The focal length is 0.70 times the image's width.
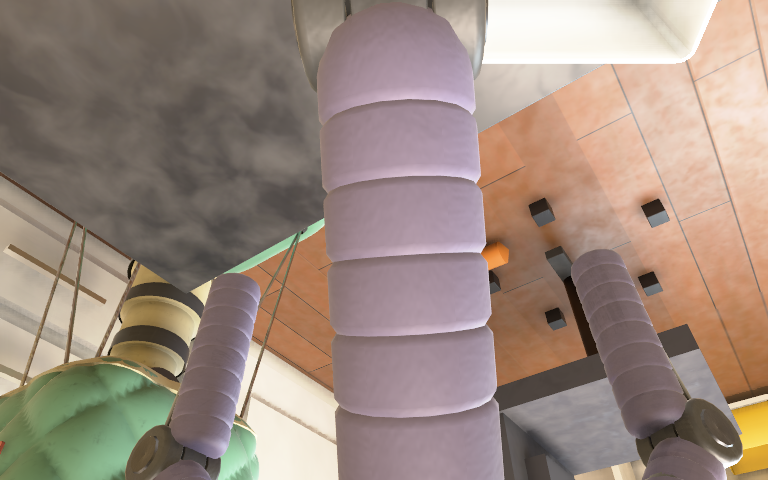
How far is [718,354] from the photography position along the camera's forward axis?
206.3 centimetres

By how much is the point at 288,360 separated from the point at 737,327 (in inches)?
64.48

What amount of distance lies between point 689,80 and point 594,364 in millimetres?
687

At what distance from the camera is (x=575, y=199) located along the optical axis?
150.2 cm

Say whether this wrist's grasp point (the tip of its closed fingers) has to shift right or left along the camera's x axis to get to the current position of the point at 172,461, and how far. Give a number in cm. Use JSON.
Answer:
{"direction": "left", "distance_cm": 5.1}

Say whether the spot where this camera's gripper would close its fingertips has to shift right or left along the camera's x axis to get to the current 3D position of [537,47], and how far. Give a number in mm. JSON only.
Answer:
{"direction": "right", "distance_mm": 83}

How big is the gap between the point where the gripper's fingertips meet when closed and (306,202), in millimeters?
371

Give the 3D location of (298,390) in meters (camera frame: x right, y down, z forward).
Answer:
(-0.325, 0.572, 2.063)

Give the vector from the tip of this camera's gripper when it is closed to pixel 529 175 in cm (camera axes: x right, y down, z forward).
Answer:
(38.1, -16.0, 130.8)

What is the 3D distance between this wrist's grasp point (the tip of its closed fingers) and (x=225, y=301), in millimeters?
55

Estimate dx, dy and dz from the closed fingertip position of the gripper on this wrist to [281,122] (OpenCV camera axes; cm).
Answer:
(-8.8, -8.3, 30.2)

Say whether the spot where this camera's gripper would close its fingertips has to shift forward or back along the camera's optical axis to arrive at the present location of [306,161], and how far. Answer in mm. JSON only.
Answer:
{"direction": "forward", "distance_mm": 330}

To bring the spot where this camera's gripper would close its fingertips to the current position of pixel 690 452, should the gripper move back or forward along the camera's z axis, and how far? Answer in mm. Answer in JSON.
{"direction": "back", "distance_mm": 26}

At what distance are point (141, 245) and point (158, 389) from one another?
0.27 meters

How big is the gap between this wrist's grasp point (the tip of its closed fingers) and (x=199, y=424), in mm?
71

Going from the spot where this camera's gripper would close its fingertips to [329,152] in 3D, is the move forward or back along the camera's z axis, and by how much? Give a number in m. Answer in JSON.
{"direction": "back", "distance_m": 0.088}

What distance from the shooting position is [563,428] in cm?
130.2

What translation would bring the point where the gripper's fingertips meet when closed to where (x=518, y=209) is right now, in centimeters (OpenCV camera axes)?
(37.3, -7.5, 139.4)

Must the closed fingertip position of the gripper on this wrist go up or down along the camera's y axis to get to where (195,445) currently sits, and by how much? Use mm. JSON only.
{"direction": "down", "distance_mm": 56}

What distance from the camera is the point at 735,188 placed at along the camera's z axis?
4.856 ft
